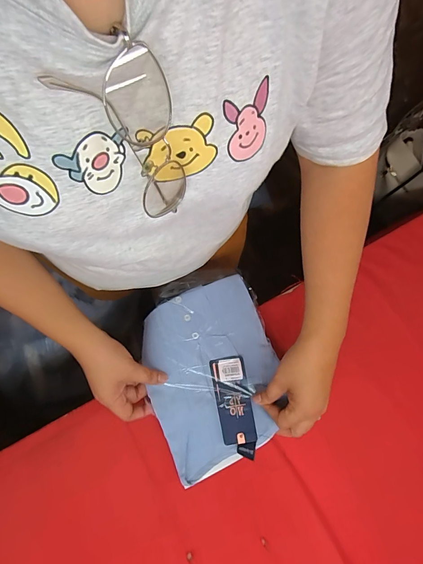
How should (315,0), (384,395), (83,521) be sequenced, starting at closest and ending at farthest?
(315,0) → (83,521) → (384,395)

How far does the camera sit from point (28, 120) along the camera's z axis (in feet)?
0.645

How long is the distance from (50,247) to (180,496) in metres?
0.404

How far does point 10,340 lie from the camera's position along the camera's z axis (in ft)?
3.306

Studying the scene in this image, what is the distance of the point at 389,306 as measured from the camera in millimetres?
576

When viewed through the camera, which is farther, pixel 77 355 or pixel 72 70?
pixel 77 355

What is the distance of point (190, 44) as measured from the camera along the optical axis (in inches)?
7.75

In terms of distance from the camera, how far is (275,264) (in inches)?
37.01

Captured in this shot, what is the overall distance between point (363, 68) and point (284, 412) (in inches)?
15.20

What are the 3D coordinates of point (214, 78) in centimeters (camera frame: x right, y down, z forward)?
(0.2, -13.2, 20.8)

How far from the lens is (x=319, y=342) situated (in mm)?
398

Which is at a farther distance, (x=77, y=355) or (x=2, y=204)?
(x=77, y=355)

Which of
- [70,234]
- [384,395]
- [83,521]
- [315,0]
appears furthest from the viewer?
[384,395]

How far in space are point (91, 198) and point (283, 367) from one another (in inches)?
12.29

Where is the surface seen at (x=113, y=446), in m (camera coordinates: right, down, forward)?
(-0.151, 0.253, 0.492)

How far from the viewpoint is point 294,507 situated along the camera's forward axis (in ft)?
1.540

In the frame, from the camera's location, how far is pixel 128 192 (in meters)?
0.266

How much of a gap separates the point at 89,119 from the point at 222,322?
0.351 meters

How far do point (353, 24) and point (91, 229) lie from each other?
0.254 m

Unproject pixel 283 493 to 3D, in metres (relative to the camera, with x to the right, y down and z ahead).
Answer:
(0.107, 0.314, 0.475)

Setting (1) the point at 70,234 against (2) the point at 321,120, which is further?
(2) the point at 321,120

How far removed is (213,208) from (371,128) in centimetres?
17.6

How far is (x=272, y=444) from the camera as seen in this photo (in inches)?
19.58
